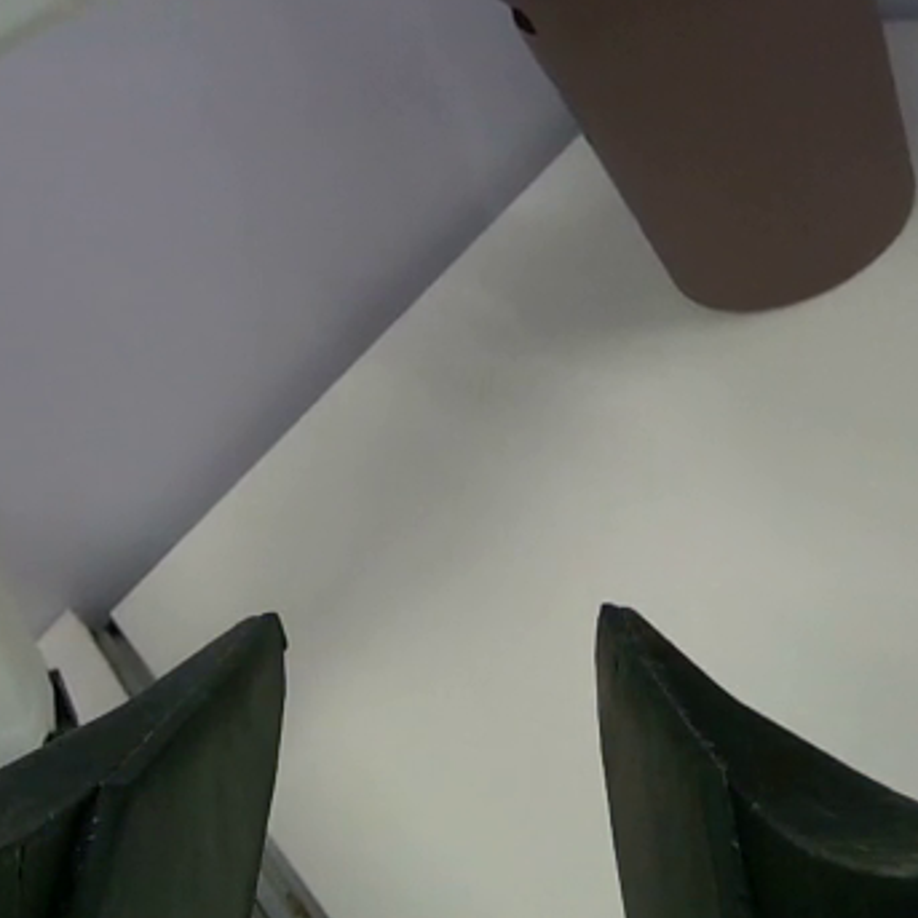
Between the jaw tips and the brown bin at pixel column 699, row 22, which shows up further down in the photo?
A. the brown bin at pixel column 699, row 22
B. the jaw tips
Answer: B
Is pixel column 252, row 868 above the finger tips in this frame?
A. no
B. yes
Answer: A
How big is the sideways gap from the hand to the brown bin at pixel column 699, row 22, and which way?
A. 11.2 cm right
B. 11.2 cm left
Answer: A
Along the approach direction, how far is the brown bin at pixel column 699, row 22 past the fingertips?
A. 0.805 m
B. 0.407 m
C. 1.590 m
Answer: B
